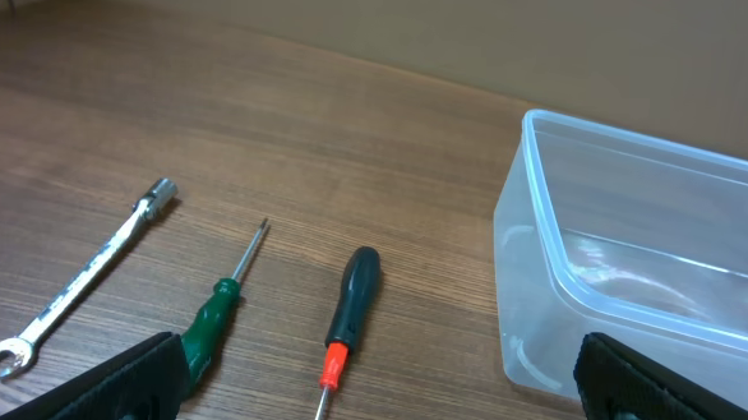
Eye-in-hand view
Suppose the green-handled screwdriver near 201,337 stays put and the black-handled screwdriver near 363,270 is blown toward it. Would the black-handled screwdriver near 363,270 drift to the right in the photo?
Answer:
no
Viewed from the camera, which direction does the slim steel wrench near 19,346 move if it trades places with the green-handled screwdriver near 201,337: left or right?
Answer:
right
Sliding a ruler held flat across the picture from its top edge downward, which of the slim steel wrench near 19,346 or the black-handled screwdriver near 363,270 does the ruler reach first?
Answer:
the black-handled screwdriver
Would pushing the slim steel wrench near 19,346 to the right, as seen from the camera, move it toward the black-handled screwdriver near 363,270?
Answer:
yes
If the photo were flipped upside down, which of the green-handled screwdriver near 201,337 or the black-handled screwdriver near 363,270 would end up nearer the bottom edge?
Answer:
the black-handled screwdriver
